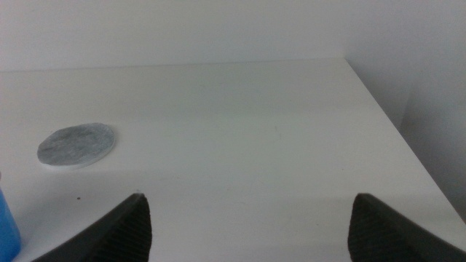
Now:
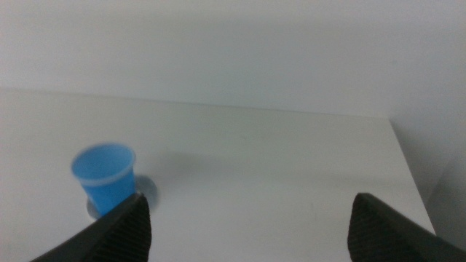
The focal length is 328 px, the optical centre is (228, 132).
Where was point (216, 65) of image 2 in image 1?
[165, 23]
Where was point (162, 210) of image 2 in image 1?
[118, 151]
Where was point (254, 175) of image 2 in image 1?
[213, 114]
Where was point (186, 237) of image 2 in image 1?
[145, 168]
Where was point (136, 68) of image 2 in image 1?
[83, 37]
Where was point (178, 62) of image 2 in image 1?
[126, 24]
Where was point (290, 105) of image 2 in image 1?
[244, 59]
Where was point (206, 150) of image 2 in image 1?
[162, 101]
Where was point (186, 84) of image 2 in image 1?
[137, 48]
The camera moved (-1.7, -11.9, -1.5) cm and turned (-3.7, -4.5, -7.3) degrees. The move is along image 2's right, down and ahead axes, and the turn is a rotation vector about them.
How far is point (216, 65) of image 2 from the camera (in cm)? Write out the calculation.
In image 1: (165, 23)
Lens distortion: small
With the camera's turn undone = (165, 23) rotated by (3.7, 4.5, 7.3) degrees = (206, -5)
Parallax in y = -5 - 65 = -70 px
Pixels from centre = -5 - 132 = -137 px
Depth = (focal length * move down - pixels from centre * move ahead) / parallax = (328 * (-11.9) - (-137) * (-1.5)) / (-70) = (-3903.2 - 205.5) / (-70) = -4108.7 / (-70) = 58.7 cm
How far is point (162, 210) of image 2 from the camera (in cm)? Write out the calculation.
In image 1: (118, 151)
Lens distortion: small
With the camera's turn undone = (118, 151) rotated by (3.7, 4.5, 7.3) degrees = (146, 117)
Parallax in y = 117 - 210 = -93 px
Pixels from centre = 117 - 132 = -15 px
Depth = (focal length * move down - pixels from centre * move ahead) / parallax = (328 * (-11.9) - (-15) * (-1.5)) / (-93) = (-3903.2 - 22.5) / (-93) = -3925.7 / (-93) = 42.2 cm
